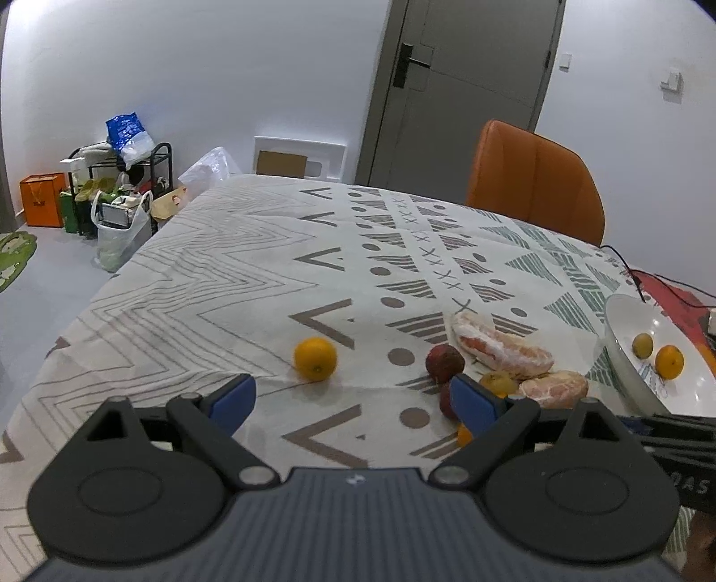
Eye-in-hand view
Question: Give me the direct distance from the surface at (x=441, y=127) to the surface at (x=327, y=205). A rough figure will do.
Answer: 139 centimeters

Question: camera to the surface at (x=327, y=205) distance pls
A rough figure will do.
Answer: 39 centimeters

Question: Could you check if the surface at (x=441, y=127) is closer to the camera than 270 centimeters?
Answer: yes

Question: which of the surface at (x=125, y=228) and the surface at (x=569, y=249) does the camera see from farther away
Answer: the surface at (x=125, y=228)

Question: Say which is more distant from the camera: the surface at (x=233, y=491) or the surface at (x=527, y=143).
Answer: the surface at (x=527, y=143)

